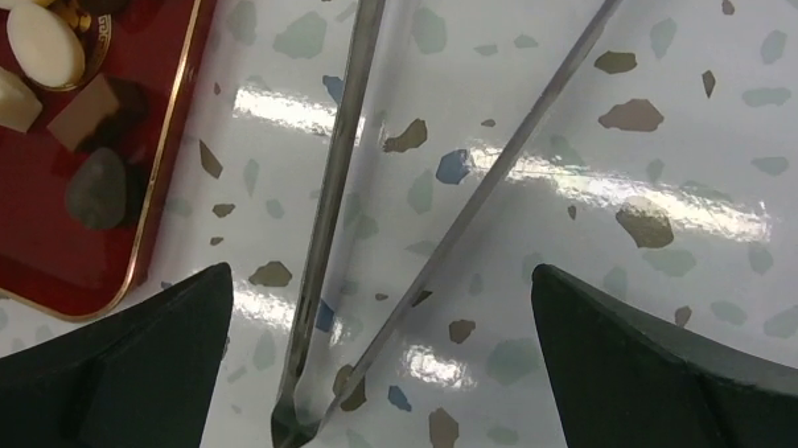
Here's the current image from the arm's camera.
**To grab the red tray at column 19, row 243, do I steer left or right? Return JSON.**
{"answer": "left"}

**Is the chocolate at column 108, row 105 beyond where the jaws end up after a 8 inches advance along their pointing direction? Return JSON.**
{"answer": false}

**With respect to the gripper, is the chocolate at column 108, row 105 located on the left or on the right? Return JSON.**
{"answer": "left"}

